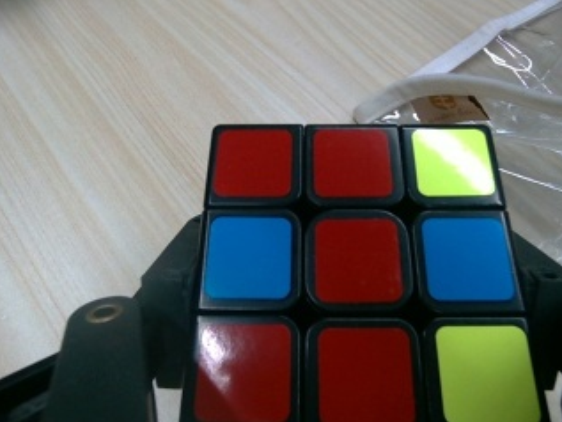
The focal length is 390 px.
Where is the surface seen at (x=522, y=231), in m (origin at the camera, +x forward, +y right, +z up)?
(0.165, 0.108, -0.009)

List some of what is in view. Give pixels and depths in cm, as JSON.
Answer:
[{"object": "puzzle cube", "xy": [359, 272], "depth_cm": 7.0}]

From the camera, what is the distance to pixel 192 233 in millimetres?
89

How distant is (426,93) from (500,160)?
0.055 metres

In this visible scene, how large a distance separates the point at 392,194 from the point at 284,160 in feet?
0.076

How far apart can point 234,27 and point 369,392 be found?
0.681 feet

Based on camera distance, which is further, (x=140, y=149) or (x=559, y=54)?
(x=559, y=54)

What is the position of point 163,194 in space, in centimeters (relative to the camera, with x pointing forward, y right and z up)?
(17.1, -5.0, 0.7)

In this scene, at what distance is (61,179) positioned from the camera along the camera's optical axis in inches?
6.79

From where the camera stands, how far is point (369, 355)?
0.208ft

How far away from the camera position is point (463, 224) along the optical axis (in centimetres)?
7.2

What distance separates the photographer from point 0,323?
0.146 meters

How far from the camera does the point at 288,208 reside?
0.254 feet

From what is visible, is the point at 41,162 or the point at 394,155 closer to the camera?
the point at 394,155

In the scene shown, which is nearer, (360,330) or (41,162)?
(360,330)

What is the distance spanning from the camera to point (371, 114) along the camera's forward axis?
0.596 feet

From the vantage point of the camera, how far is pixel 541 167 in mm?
180

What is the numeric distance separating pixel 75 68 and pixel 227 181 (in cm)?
16.5
